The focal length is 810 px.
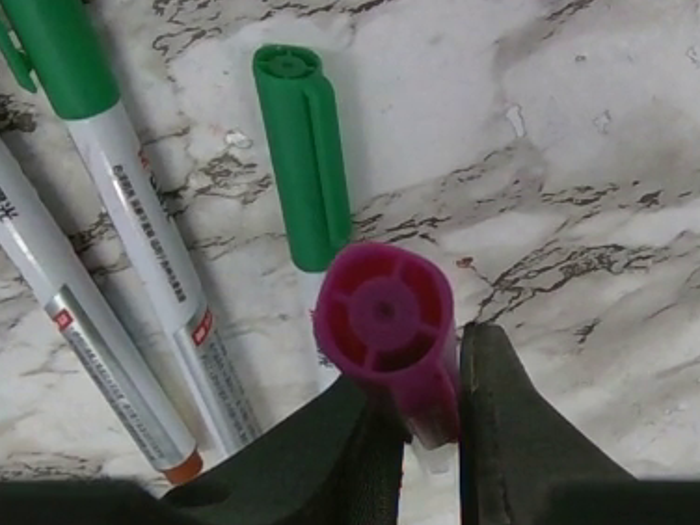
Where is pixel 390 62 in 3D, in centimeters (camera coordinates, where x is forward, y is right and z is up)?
(14.4, 0.8, 3.6)

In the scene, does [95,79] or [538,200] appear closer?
[95,79]

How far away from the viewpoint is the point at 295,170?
145 millimetres

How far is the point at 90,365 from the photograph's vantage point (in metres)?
0.172

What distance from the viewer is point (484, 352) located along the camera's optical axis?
0.122 metres

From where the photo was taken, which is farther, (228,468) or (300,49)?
(300,49)

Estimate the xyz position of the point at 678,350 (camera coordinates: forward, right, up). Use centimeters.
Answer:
(18.4, 7.9, -2.1)

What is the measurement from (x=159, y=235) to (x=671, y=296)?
0.110 metres

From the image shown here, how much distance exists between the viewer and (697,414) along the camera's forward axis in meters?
0.196

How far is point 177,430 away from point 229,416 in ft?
0.042

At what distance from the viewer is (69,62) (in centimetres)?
13.6

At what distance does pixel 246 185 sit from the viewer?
0.159m

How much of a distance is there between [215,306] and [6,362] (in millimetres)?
46

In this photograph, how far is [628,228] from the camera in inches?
6.48

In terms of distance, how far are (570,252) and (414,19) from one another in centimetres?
6.1

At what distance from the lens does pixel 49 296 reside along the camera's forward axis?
0.162 m

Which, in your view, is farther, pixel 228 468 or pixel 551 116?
pixel 551 116

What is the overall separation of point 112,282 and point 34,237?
0.070 ft

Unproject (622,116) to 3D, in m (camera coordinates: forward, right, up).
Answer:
(0.150, 0.053, 0.028)

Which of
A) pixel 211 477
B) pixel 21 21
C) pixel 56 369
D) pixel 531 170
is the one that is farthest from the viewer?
pixel 56 369

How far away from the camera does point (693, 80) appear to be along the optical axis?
0.145m

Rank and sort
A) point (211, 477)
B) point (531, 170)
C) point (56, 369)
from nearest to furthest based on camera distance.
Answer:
point (211, 477) < point (531, 170) < point (56, 369)

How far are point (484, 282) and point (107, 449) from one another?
3.84 inches
